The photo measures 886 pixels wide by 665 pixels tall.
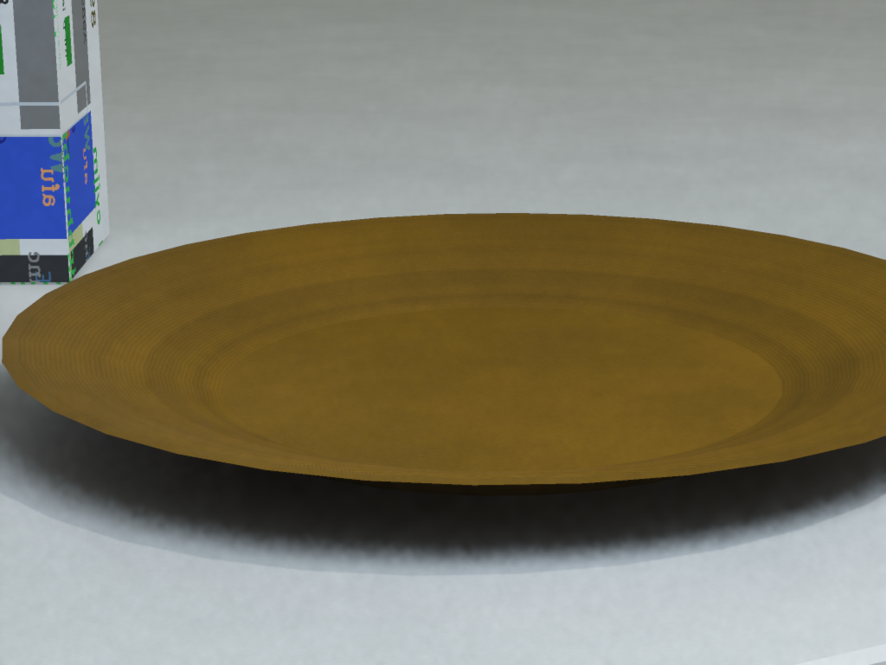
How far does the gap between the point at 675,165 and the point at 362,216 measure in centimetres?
13.2

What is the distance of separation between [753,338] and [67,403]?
6.85 inches

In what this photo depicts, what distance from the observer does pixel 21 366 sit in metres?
0.45

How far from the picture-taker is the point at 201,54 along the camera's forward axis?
102.4cm

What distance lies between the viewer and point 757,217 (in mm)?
667

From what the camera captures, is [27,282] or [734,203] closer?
[27,282]

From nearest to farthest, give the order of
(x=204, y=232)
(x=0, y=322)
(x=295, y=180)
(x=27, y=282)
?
(x=0, y=322)
(x=27, y=282)
(x=204, y=232)
(x=295, y=180)

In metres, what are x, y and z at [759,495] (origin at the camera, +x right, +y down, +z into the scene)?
(0.063, 0.033, 0.424)

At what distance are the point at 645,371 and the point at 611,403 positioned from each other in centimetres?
2.7

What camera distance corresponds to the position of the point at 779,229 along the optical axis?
2.137 feet

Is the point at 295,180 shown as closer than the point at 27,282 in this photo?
No

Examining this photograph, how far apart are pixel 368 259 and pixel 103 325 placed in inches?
3.59

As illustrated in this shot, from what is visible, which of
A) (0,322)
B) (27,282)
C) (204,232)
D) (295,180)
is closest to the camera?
(0,322)

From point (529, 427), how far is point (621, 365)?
5.1 cm

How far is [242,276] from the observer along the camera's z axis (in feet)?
1.79

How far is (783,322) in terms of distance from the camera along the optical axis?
51.6cm

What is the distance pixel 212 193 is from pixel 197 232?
0.06 metres

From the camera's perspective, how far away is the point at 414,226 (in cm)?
58.3

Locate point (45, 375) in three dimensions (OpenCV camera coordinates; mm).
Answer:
(-84, 9, 450)

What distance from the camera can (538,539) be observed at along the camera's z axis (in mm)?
402

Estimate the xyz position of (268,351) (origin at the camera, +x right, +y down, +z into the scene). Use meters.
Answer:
(-0.042, 0.005, 0.512)

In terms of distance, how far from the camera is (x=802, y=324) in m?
0.51
